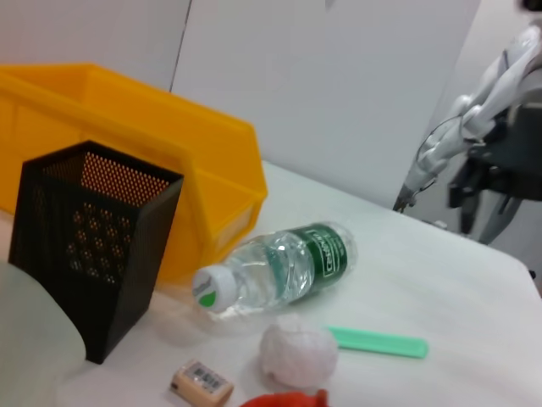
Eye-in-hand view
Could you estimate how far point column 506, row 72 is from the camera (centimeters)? Its depth is about 179.2 cm.
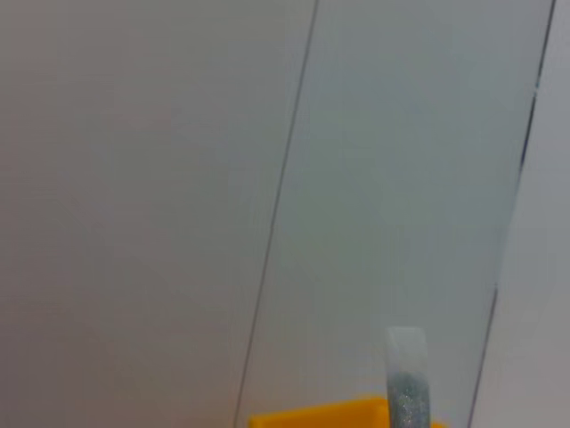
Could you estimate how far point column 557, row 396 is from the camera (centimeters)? Its depth is about 63.5 cm.
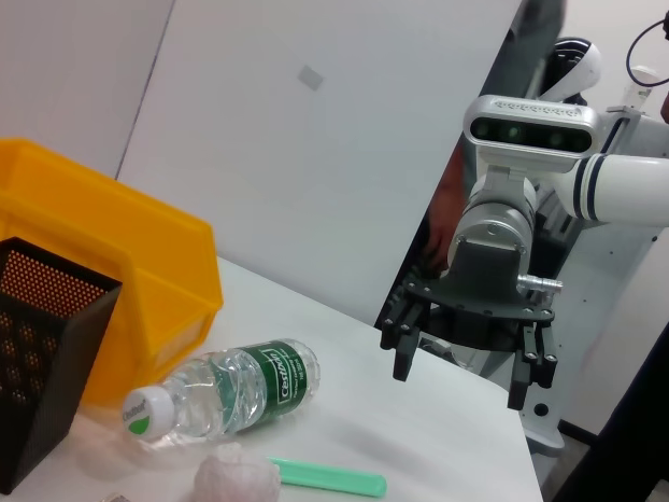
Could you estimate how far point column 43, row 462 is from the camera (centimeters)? Its depth is about 38.4 cm.
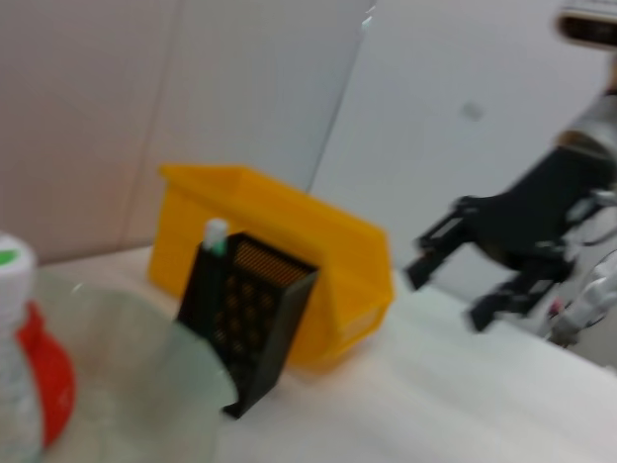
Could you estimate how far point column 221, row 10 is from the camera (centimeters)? Its depth is about 62.5 cm.
